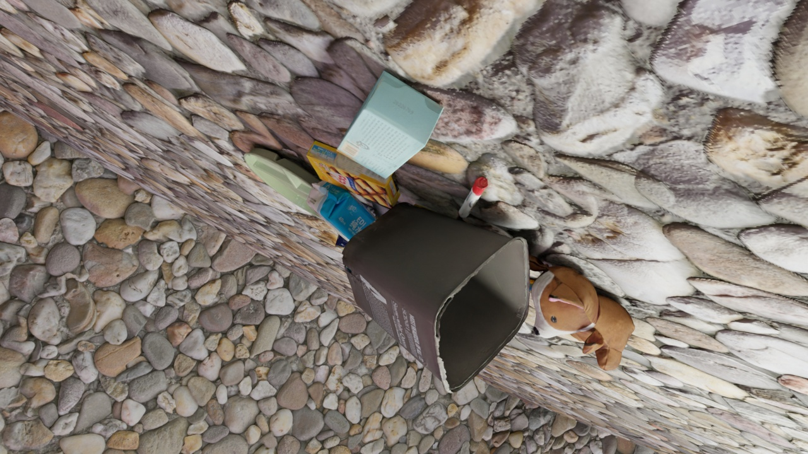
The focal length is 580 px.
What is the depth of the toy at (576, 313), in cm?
89.1
